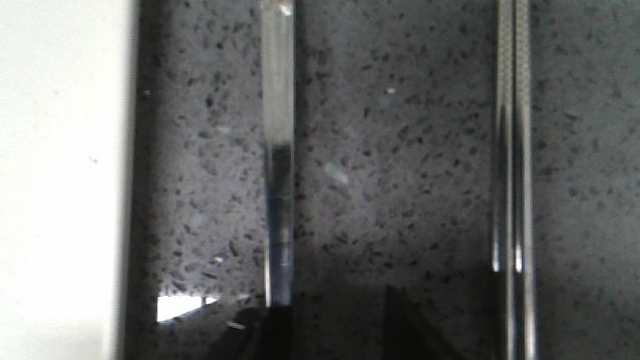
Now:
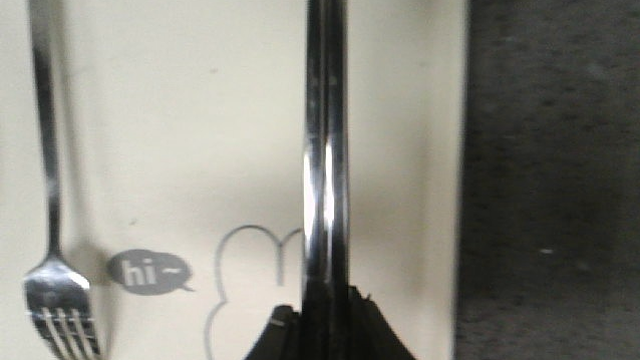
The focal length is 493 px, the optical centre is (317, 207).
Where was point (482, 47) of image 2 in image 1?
[168, 141]
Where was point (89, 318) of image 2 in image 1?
out of view
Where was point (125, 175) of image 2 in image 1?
out of view
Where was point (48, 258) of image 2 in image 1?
out of view
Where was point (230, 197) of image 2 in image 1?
out of view
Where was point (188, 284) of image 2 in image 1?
out of view
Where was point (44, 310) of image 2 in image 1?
out of view
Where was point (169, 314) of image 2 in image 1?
out of view
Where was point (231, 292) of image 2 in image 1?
out of view
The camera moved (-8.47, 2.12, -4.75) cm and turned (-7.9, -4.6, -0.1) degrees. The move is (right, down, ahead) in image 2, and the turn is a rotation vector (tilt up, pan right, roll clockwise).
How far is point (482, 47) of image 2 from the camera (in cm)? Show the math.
Match in image 1: (168, 141)
Lens distortion: small
With the camera's turn undone = (168, 141) rotated by (7.9, 4.6, 0.1) degrees = (207, 72)
Disparity in x = 207 - 482 = -275 px
Pixels from centre = 207 - 317 = -110 px
Depth = (focal length * move right - pixels from centre * move ahead) / disparity = (493 * (-8.47) - (-110) * (-4.75)) / (-275) = (-4175.71 - 522.5) / (-275) = -4698.21 / (-275) = 17.1 cm
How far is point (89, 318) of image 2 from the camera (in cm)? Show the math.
Match in image 1: out of view, so can't triangulate
Estimated depth ~ 18.2 cm
